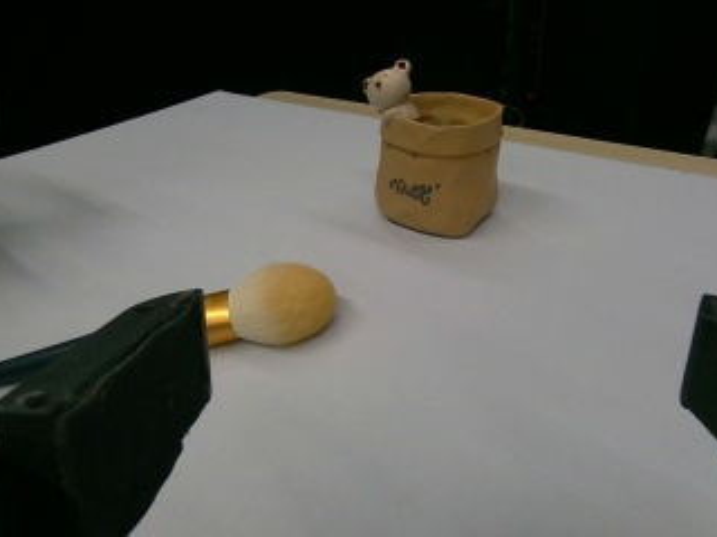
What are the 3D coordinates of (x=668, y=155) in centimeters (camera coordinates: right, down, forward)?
(29.7, -10.9, 44.2)

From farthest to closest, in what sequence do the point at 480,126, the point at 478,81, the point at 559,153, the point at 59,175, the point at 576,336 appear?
the point at 478,81
the point at 59,175
the point at 559,153
the point at 480,126
the point at 576,336

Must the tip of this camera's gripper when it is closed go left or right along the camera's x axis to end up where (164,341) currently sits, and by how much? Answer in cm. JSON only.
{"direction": "left", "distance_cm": 4.7}

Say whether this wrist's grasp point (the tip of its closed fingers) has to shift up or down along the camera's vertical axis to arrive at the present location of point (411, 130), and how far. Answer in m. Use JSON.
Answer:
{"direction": "up", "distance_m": 0.090}

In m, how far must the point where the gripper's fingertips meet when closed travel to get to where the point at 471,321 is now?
0.148

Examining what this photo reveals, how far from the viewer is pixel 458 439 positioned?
0.195m

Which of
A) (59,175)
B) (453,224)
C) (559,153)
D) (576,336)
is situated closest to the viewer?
(576,336)

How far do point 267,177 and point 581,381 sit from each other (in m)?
0.320

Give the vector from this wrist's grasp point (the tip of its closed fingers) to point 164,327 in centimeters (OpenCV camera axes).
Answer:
(-4.7, 0.3, -3.4)

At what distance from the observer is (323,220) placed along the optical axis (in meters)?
0.361

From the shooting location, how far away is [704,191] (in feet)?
1.103

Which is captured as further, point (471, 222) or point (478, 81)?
point (478, 81)

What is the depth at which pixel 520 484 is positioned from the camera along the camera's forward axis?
0.175m

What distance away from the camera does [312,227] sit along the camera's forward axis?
35.6cm

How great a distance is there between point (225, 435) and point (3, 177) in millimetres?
443

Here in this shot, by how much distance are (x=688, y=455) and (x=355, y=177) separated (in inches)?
12.27

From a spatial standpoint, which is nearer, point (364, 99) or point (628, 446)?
point (628, 446)

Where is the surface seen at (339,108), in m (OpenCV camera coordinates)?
(-0.024, -0.216, 0.659)

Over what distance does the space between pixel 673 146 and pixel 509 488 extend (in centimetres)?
155.3

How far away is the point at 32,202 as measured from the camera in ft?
1.461

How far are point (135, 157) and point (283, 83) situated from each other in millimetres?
855

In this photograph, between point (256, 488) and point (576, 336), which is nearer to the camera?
point (256, 488)

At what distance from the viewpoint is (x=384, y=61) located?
1577mm

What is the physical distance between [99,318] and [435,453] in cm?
21.3

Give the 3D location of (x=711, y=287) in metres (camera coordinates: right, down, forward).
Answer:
(0.191, 0.010, 0.248)

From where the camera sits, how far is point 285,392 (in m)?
0.228

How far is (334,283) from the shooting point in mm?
296
